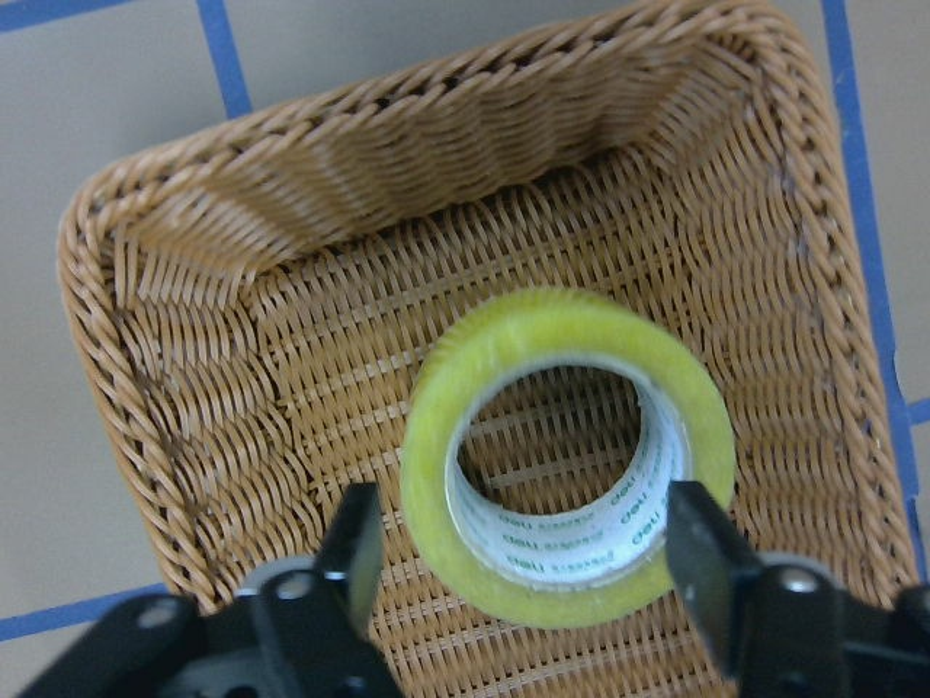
**Question:** Please give the horizontal and the vertical move that line up the jaws with the basket at (266, 269). No need to be exact.
**Answer:** left: 10 cm / up: 5 cm

**Question:** For alignment with the tape at (579, 567), how should the TCP move across and up or down in its own frame? No need to be exact.
**Answer:** right: 2 cm / down: 6 cm

**Question:** How far ahead of the fingertips, along the gripper's axis, is the tape at (579, 567)? No need to be exact.
**Answer:** ~7 cm

**Question:** What is the forward (approach-axis) distance from the jaw tips to the basket at (266, 269)? No need to be exact.
**Answer:** ~12 cm

